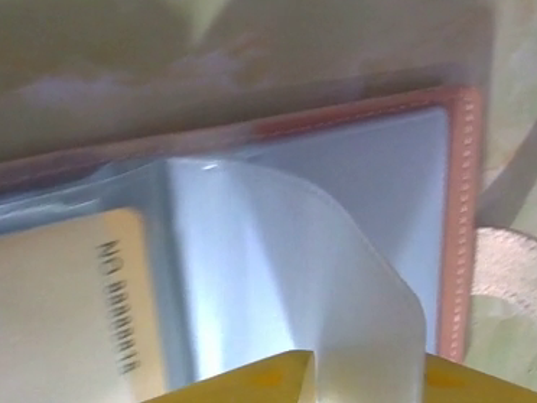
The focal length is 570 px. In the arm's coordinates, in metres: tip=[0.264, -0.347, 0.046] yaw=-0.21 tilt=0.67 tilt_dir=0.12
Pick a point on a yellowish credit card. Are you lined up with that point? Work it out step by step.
Yellowish credit card: pixel (22, 318)
Going straight down, the gripper lands at: (352, 343)
Gap right in the picture ≈ -0.045 m
Gap up in the picture ≈ 0.011 m
Picture right, in the arm's axes = (cos(yaw), sin(yaw)) = (cos(-0.21), sin(-0.21)) = (0.978, -0.208)
Picture up, in the arm's axes = (-sin(yaw), cos(yaw)) = (0.208, 0.978)
Move = gap right * picture right + gap up * picture up = -0.045 * (0.978, -0.208) + 0.011 * (0.208, 0.978) = (-0.042, 0.020) m
Goal = tip + move = (0.264, -0.347) + (-0.042, 0.020) = (0.222, -0.327) m
Distance to move = sqrt((-0.042)^2 + 0.020^2) = 0.047 m
Lined up (within 0.02 m)? 0.047 >= 0.02, so no
